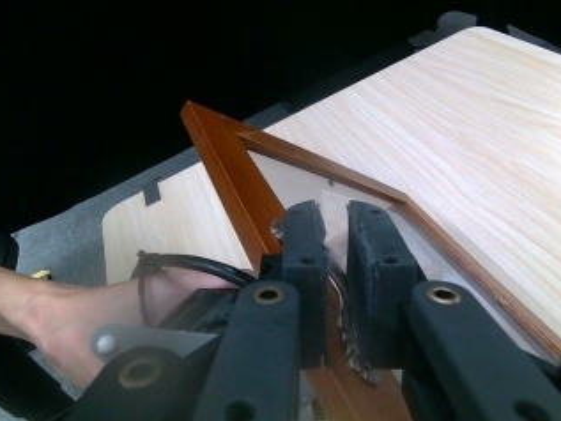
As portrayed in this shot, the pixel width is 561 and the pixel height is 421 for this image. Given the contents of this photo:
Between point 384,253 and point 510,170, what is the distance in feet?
1.154

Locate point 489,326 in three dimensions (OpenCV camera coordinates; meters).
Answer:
(0.034, 0.019, 0.062)

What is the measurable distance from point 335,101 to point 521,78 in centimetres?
22.8

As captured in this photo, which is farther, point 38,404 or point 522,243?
point 38,404

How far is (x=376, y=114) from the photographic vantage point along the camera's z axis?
485 millimetres

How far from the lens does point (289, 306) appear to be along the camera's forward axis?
0.068m

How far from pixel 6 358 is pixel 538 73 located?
0.698 m

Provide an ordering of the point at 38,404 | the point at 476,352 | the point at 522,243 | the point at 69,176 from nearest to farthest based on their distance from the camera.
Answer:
the point at 476,352
the point at 522,243
the point at 38,404
the point at 69,176

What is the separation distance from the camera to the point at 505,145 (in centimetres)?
38.5

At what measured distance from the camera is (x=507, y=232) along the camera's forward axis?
1.059 feet

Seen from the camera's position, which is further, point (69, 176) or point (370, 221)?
point (69, 176)

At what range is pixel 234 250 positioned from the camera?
410 millimetres

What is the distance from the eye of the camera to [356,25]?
1.231 meters

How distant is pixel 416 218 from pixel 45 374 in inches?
19.40

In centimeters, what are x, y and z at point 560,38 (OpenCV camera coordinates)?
(89.2, -55.1, 117.5)

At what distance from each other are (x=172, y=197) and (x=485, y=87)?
1.349ft

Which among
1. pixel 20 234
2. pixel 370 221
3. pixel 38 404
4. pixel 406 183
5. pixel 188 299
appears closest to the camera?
pixel 370 221

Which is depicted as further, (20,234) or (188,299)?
(20,234)

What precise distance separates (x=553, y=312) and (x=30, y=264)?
1.836 metres

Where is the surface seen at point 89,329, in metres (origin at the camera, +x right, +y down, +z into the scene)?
(-0.102, 0.064, 0.211)

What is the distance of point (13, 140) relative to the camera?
0.973m

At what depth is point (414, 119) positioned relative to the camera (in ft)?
1.494

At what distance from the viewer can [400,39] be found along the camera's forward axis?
138.6 cm
